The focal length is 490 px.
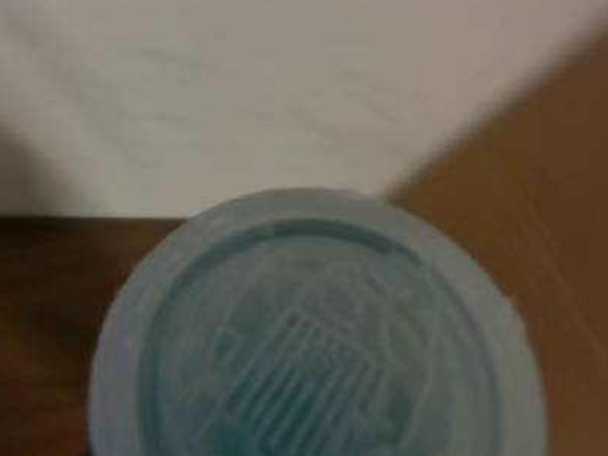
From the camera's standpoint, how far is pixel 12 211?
1.019ft

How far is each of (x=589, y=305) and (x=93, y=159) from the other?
44.7cm

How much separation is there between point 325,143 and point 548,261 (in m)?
0.26

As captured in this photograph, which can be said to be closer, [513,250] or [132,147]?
[132,147]

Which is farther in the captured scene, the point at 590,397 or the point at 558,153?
the point at 558,153

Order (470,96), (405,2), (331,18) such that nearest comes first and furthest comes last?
1. (331,18)
2. (405,2)
3. (470,96)

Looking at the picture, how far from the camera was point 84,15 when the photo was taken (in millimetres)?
224

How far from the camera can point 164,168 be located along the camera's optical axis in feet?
1.14

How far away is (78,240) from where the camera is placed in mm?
336

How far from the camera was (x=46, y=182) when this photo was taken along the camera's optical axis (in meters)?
0.30

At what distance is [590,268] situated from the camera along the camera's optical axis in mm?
476

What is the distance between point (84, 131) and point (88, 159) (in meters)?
0.03

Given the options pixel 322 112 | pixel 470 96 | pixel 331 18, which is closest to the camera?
pixel 331 18

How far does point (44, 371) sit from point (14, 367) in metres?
0.02

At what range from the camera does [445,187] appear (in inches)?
21.25

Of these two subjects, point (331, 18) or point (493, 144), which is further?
point (493, 144)

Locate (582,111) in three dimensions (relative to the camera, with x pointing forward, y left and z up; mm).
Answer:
(492, -267, 112)

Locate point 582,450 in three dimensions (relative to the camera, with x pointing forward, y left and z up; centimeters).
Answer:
(46.6, -25.6, -20.6)

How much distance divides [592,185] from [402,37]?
0.26 metres

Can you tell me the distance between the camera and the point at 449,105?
0.46m

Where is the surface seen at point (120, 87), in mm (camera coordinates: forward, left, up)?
(269, 103, 79)

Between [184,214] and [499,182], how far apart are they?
32.0cm

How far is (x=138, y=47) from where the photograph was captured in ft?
0.83
